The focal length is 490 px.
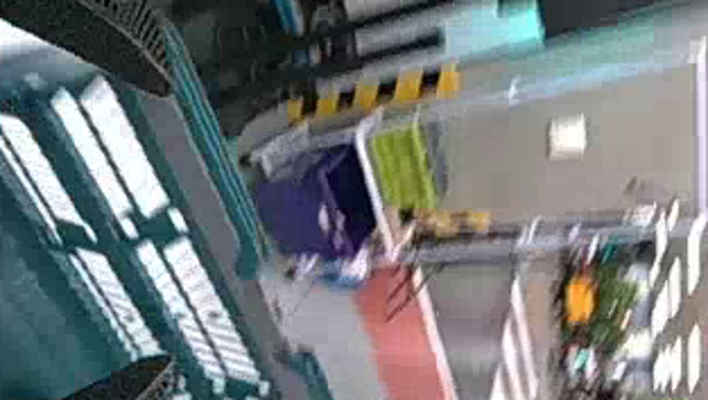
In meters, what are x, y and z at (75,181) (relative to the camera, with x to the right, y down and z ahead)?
(-0.213, -0.014, 0.383)

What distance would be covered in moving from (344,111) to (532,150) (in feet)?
2.635

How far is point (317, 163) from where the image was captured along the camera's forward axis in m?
1.864

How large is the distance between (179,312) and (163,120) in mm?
188

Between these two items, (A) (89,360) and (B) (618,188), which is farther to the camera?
(B) (618,188)

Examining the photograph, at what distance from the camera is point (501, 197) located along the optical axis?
83.23 inches

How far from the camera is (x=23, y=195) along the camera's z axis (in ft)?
1.417

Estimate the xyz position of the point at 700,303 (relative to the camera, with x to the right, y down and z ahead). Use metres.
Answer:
(2.136, 0.641, 2.887)

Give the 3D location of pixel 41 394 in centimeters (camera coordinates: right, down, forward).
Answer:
(-28.5, 17.8, 44.6)

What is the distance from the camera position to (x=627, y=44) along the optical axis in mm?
1684

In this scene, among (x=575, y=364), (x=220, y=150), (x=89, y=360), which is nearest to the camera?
(x=220, y=150)

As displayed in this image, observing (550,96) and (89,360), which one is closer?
(89,360)

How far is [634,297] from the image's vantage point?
3249mm

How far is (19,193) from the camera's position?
0.432 meters

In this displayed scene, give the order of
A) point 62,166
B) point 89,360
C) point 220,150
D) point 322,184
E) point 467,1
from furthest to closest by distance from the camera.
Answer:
point 322,184, point 467,1, point 89,360, point 62,166, point 220,150

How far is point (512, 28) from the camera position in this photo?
1831mm

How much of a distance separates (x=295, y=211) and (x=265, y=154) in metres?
0.294

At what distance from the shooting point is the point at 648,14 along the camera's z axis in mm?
1093

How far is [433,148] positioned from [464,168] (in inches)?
10.09

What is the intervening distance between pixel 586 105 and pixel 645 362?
7.688 ft

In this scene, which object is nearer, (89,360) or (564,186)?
(89,360)

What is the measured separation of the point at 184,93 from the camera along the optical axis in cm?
31.0

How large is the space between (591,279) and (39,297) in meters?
3.598
